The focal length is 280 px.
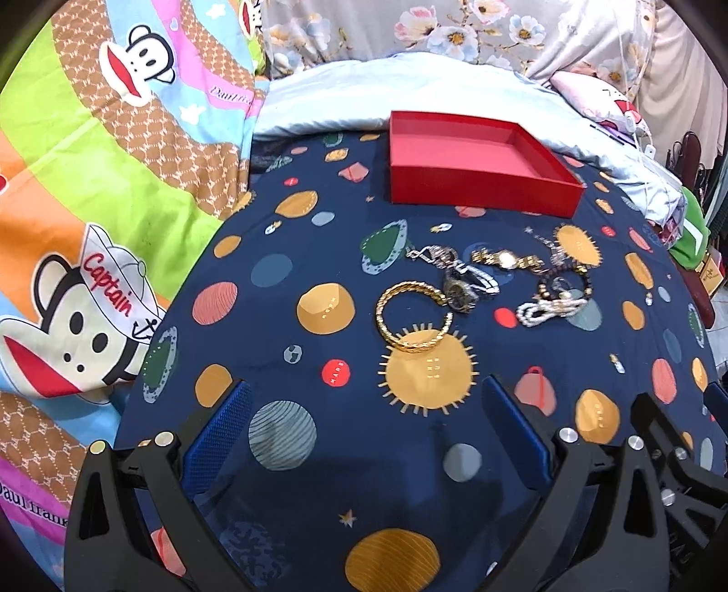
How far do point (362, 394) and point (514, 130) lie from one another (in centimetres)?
50.9

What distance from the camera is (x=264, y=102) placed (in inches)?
22.37

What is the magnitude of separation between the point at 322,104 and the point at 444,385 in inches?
22.72

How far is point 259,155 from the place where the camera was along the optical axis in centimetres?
51.4

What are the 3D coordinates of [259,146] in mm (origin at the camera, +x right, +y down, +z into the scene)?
(-210, -296, 473)

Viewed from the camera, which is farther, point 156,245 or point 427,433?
point 156,245

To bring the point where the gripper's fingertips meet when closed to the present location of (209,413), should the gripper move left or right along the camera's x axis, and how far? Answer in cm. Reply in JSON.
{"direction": "left", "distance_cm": 5.4}

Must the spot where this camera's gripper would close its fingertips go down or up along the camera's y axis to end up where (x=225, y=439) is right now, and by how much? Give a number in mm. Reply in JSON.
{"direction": "down", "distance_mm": 17}

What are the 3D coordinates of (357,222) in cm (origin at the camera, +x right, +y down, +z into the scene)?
(-0.7, -7.7, 28.6)

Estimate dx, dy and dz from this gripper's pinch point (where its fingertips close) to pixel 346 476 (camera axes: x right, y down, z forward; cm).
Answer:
(-1.1, 7.4, 1.3)

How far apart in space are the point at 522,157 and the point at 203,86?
668mm

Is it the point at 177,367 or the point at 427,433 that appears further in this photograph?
the point at 177,367

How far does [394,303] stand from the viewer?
0.728 ft

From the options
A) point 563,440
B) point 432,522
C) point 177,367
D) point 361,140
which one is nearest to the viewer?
point 563,440

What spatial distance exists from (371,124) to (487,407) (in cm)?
48.4

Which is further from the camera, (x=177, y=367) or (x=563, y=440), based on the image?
(x=177, y=367)

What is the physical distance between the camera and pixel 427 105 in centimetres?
46.6

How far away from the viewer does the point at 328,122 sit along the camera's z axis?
0.432m

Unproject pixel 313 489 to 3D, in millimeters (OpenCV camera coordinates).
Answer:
(-31, 117, 139)

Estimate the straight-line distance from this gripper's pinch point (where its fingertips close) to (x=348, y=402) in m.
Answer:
0.057

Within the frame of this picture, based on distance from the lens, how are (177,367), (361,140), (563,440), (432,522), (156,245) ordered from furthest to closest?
1. (361,140)
2. (156,245)
3. (177,367)
4. (432,522)
5. (563,440)

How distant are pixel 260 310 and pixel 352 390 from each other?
4.09 inches

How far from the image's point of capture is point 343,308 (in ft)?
0.725

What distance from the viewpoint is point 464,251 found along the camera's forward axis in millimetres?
252

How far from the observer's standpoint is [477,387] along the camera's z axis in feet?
0.570

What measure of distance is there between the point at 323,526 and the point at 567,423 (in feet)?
0.581

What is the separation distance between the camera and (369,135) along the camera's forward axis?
44.4 cm
